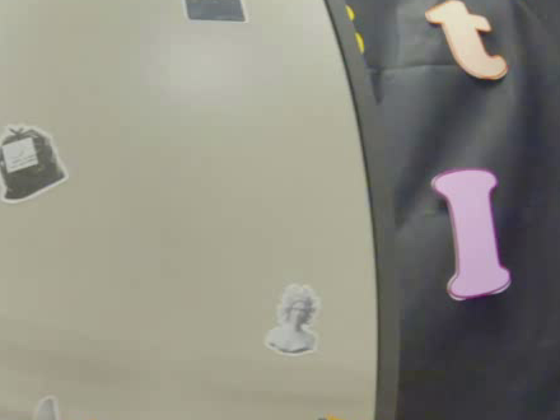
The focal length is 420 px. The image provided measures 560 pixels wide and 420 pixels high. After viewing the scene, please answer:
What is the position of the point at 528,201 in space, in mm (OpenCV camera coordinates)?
(542, -42, 766)

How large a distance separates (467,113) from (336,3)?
2.071 feet

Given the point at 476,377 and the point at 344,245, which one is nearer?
the point at 344,245

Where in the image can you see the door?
(152, 219)

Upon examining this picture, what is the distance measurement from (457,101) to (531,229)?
0.345m

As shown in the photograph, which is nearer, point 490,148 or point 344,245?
point 344,245

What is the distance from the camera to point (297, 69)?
0.277 m

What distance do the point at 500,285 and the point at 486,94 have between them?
0.475 metres

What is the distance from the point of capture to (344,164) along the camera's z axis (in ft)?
0.918

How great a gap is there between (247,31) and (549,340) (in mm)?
857

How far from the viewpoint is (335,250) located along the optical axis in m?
0.268

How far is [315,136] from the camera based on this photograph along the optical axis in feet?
0.897

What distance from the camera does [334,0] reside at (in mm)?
307

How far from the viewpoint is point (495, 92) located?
2.710ft

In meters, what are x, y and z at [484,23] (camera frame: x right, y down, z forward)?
(0.555, -0.567, 0.867)

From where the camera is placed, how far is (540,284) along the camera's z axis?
0.724 meters

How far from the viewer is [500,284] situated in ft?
2.402

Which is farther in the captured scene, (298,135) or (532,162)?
(532,162)
